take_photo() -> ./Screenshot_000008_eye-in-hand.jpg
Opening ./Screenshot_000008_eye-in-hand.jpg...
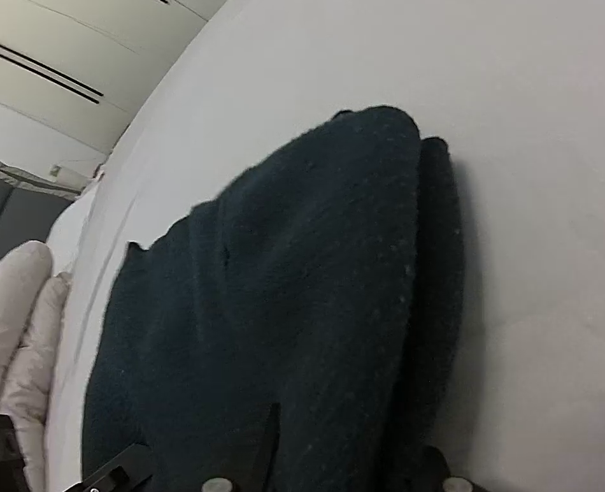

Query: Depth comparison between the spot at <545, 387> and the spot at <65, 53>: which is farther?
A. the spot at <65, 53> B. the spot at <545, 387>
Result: A. the spot at <65, 53>
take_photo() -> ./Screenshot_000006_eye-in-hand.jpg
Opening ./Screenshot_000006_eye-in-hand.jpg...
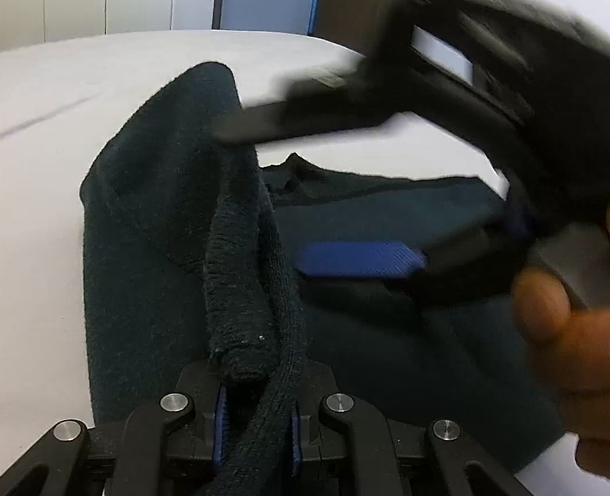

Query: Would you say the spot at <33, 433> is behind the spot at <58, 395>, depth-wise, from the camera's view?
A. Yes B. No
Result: B. No
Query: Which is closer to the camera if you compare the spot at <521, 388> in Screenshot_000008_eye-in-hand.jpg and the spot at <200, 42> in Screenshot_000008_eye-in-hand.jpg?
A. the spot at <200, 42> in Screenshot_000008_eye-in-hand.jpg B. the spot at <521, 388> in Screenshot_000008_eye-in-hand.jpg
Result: B. the spot at <521, 388> in Screenshot_000008_eye-in-hand.jpg
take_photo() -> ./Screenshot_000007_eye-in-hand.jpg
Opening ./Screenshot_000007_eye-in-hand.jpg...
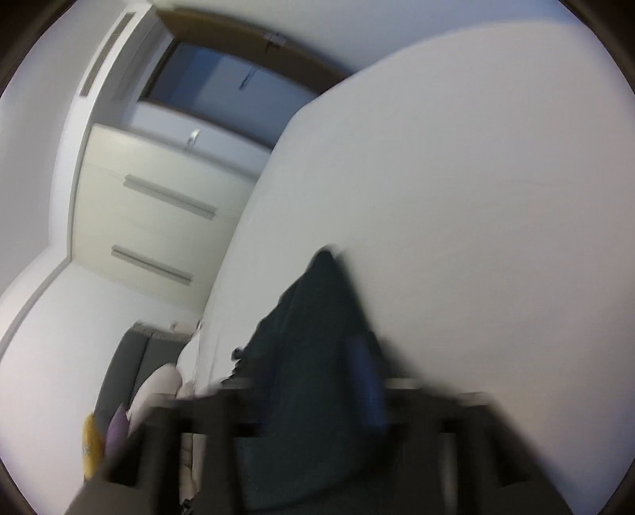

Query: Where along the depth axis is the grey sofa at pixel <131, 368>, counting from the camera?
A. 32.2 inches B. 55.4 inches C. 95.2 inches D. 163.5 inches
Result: B. 55.4 inches
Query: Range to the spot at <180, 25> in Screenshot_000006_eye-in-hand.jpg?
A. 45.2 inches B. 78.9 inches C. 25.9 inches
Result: B. 78.9 inches
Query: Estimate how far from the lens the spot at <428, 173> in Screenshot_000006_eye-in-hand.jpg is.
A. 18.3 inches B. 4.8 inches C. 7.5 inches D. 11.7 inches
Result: A. 18.3 inches
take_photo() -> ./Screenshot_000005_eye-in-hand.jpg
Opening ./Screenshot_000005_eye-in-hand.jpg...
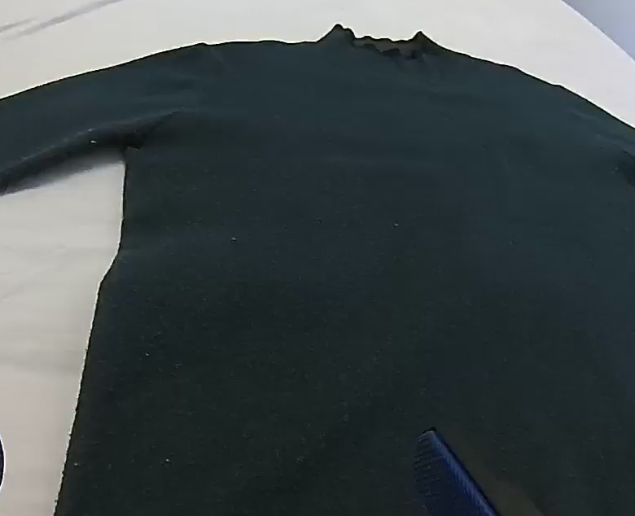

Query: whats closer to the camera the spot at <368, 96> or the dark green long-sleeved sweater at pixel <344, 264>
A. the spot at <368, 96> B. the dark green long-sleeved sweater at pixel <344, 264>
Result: B. the dark green long-sleeved sweater at pixel <344, 264>
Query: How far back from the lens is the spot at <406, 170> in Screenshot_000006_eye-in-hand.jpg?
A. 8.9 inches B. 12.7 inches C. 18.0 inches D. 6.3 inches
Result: C. 18.0 inches
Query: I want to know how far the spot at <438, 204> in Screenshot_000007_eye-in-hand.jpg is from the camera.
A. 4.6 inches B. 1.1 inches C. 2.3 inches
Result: A. 4.6 inches
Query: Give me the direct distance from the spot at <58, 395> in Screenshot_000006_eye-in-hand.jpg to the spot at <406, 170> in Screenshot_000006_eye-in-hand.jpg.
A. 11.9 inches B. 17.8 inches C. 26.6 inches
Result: B. 17.8 inches
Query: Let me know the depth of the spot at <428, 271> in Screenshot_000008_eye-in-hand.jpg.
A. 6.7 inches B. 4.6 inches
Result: B. 4.6 inches
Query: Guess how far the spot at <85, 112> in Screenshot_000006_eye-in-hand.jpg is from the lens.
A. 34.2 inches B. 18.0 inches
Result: B. 18.0 inches
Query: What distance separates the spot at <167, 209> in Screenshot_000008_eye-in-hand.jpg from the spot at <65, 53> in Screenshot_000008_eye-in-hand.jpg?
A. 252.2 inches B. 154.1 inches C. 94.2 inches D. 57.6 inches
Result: C. 94.2 inches
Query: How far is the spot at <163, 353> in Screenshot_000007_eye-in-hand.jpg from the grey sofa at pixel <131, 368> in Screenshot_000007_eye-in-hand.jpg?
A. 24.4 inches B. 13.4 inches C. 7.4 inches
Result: B. 13.4 inches
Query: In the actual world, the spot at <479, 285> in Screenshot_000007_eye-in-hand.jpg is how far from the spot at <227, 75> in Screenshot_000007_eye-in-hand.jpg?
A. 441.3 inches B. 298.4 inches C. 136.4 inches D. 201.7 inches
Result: C. 136.4 inches
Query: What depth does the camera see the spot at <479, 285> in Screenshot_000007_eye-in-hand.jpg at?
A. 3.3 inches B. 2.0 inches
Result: A. 3.3 inches
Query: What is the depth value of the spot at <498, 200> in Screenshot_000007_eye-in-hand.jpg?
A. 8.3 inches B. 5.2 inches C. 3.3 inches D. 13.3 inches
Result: C. 3.3 inches
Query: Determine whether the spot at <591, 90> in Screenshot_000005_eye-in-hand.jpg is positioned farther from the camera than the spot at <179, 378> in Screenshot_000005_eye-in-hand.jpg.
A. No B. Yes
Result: B. Yes
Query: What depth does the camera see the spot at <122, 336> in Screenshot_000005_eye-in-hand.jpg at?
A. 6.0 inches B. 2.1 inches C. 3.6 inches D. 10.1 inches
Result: D. 10.1 inches
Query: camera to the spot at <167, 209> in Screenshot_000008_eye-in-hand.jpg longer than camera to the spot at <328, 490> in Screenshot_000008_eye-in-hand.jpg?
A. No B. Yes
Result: B. Yes
